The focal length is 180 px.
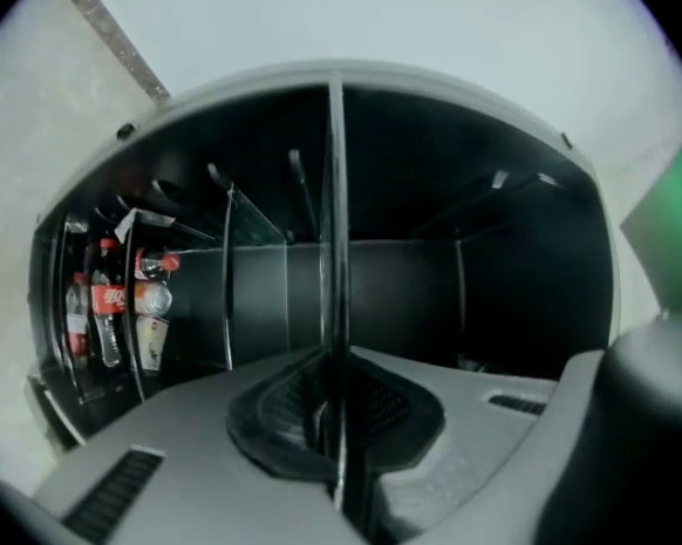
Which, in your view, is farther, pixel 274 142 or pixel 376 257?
pixel 376 257

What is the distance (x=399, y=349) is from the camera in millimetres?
363

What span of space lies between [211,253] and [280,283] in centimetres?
18.4

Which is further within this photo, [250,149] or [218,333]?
[218,333]

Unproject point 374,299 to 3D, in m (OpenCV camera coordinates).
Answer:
(0.069, 0.056, 0.364)

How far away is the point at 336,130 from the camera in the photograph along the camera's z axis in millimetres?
82

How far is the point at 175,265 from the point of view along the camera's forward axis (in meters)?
0.229

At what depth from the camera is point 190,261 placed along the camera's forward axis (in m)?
0.344

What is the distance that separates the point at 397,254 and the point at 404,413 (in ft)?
1.106

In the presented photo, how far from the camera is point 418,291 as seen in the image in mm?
371

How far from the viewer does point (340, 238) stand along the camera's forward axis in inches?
3.44

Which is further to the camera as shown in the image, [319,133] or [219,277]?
[219,277]

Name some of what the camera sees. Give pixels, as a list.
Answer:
- thin shelf (338, 201)

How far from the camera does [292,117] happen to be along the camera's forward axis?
0.087 meters

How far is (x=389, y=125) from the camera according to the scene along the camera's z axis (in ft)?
0.324

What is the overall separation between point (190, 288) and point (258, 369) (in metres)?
0.415

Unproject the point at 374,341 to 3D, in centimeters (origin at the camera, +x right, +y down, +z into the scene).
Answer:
(7.1, 14.7, 36.1)

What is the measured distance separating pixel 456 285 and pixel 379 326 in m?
0.208
